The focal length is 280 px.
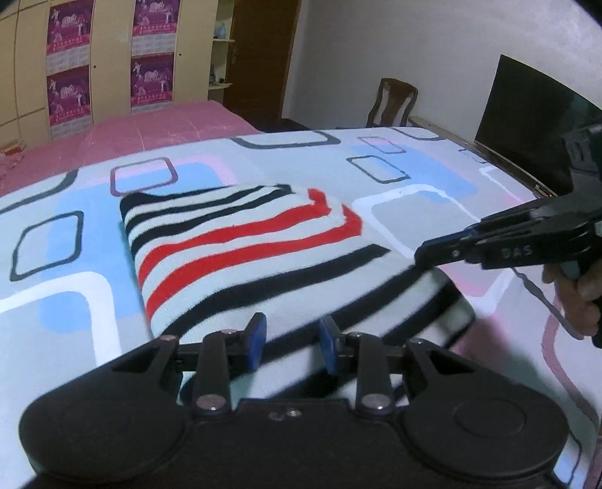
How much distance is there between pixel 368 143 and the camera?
2.121 feet

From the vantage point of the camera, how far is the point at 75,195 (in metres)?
0.310

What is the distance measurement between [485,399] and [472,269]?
0.310m

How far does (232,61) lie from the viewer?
2.390m

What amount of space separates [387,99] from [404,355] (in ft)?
7.847

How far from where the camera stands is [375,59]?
1.889 metres

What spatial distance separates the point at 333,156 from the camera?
52.8 centimetres

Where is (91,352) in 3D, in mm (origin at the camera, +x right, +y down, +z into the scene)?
(-148, 73, 156)

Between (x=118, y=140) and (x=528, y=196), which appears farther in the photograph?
(x=118, y=140)

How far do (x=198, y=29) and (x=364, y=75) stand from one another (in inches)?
59.38

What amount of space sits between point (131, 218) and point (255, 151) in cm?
29.7

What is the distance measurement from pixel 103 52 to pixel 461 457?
2523 millimetres

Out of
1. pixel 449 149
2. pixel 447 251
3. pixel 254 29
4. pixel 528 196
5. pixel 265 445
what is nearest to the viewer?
pixel 265 445

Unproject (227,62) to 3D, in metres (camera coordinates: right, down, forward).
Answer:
(-0.699, -1.974, 2.360)

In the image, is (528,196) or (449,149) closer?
(528,196)

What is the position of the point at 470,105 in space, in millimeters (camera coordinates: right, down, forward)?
(1164, -975, 1391)

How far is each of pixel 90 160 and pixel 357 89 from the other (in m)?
2.185

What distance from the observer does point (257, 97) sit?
9.327ft

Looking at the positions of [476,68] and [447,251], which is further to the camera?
[476,68]

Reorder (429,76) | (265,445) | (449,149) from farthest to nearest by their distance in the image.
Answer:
(429,76) → (449,149) → (265,445)

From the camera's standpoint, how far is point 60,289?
0.620 ft

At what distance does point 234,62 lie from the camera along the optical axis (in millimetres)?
2404

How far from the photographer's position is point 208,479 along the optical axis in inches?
1.42
